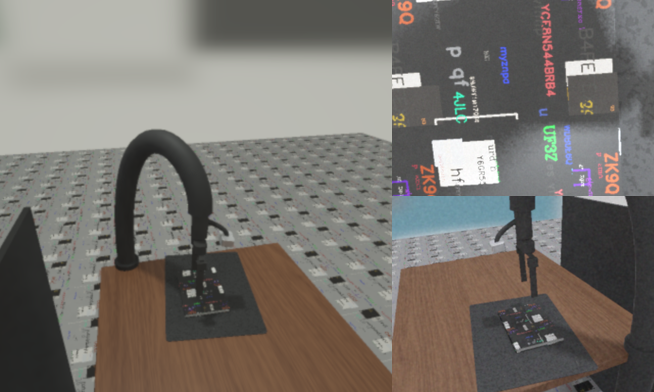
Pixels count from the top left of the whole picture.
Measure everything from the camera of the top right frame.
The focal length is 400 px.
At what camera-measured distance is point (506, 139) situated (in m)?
0.225

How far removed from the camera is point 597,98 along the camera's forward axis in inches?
8.52

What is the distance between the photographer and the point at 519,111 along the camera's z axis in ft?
0.724

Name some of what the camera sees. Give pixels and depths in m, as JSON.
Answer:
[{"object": "book", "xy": [438, 96], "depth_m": 0.221}]

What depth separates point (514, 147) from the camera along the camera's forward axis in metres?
0.226

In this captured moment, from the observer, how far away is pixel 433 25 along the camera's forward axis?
21.1 cm

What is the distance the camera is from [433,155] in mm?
230

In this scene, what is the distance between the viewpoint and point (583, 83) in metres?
0.215
